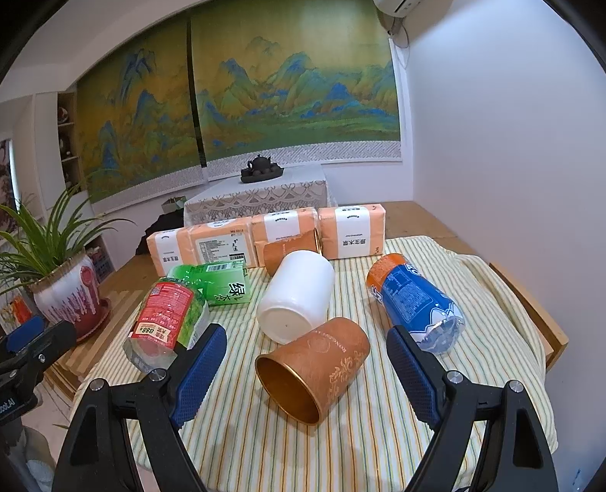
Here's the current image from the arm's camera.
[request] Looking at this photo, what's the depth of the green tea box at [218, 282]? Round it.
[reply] 0.31 meters
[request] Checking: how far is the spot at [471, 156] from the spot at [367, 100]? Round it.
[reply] 0.90 meters
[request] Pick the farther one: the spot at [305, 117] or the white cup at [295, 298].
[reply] the spot at [305, 117]
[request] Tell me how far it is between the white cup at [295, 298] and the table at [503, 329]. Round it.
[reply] 0.27 meters
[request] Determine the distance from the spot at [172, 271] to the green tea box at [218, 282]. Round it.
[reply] 0.08 meters
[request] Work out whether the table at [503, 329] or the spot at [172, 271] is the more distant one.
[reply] the spot at [172, 271]
